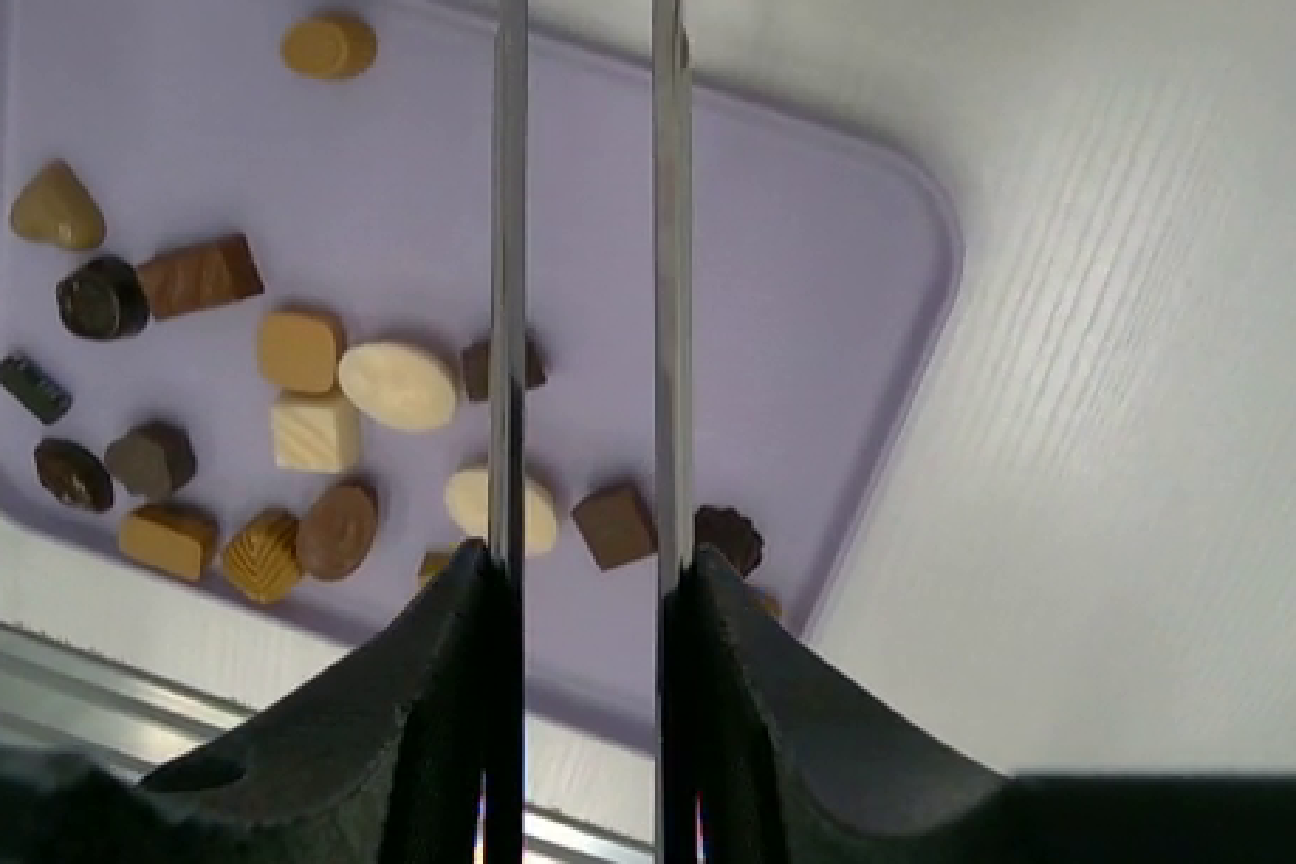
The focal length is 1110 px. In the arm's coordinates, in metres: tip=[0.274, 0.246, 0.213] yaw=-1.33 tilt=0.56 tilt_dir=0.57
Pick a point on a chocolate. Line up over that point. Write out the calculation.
Chocolate: at (103, 303)
Where the gripper would land: (731, 274)
Offset right in the image ≈ -0.201 m
Offset up in the image ≈ -0.016 m
Image right, in the arm's axes = (cos(yaw), sin(yaw)) = (cos(-1.33), sin(-1.33)) = (0.238, -0.971)
Image up, in the arm's axes = (-sin(yaw), cos(yaw)) = (0.971, 0.238)
Move = offset right * image right + offset up * image up = -0.201 * (0.238, -0.971) + (-0.016) * (0.971, 0.238) = (-0.063, 0.191) m
New position = tip + move = (0.274, 0.246) + (-0.063, 0.191) = (0.211, 0.437) m
Distance to move = sqrt((-0.063)^2 + 0.191^2) = 0.201 m
Lined up before moving (within 0.02 m)? 0.201 >= 0.02, so no
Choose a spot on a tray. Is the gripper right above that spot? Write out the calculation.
Tray: at (128, 32)
Where the gripper would land: (731, 274)
Offset right in the image ≈ -0.187 m
Offset up in the image ≈ 0.068 m
Image right, in the arm's axes = (cos(yaw), sin(yaw)) = (cos(-1.33), sin(-1.33)) = (0.238, -0.971)
Image up, in the arm's axes = (-sin(yaw), cos(yaw)) = (0.971, 0.238)
Move = offset right * image right + offset up * image up = -0.187 * (0.238, -0.971) + 0.068 * (0.971, 0.238) = (0.022, 0.198) m
New position = tip + move = (0.274, 0.246) + (0.022, 0.198) = (0.296, 0.444) m
Distance to move = sqrt(0.022^2 + 0.198^2) = 0.199 m
Lined up (within 0.02 m)? 0.199 >= 0.02, so no
